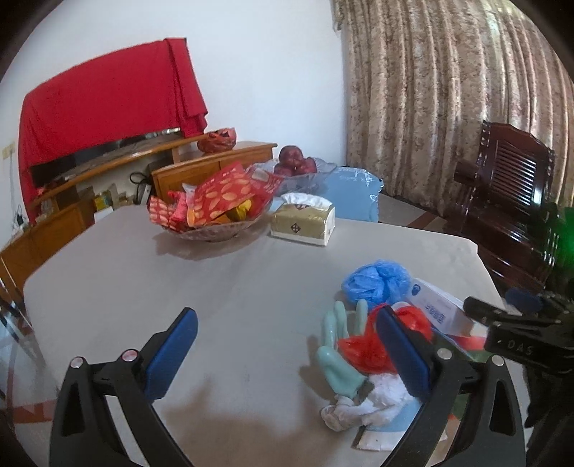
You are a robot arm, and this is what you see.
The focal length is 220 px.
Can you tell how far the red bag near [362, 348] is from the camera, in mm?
163
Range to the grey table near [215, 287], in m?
0.340
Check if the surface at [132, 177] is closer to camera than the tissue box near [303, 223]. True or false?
False
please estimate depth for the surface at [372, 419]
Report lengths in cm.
11.5
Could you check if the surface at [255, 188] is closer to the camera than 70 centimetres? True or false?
True
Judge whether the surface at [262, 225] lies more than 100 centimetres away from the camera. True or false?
False
